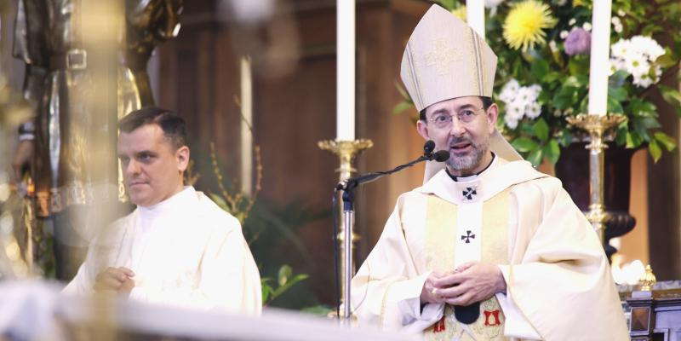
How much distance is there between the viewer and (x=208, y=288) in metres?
6.78

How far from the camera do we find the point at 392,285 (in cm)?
689

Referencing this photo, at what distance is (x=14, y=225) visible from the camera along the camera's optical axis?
4.82 metres

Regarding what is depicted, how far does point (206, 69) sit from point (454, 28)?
7523 mm

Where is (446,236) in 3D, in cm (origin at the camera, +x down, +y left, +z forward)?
(21, -34, 706)

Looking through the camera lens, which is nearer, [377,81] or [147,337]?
[147,337]

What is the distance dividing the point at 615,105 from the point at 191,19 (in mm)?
6519

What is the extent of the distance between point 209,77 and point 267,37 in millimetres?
496

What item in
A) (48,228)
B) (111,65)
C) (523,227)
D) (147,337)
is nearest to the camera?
(147,337)

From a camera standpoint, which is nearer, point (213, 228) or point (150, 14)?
point (213, 228)

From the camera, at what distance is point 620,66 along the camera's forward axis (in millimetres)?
8719

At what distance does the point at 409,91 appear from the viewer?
24.6 ft

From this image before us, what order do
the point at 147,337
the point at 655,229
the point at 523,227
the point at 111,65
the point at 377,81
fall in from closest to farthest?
the point at 147,337
the point at 111,65
the point at 523,227
the point at 655,229
the point at 377,81

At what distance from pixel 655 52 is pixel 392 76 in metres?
5.31

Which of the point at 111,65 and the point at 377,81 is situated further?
the point at 377,81

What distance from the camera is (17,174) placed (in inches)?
386

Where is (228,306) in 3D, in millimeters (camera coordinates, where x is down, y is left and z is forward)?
(408, 336, 6684)

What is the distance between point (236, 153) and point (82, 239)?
29.7 ft

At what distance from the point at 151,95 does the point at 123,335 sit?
7103mm

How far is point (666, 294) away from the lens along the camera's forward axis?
739 cm

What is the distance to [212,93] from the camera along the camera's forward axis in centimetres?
1462

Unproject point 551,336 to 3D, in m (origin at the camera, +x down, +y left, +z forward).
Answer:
(0.47, -0.60, 6.36)

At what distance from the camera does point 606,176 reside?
8937 mm
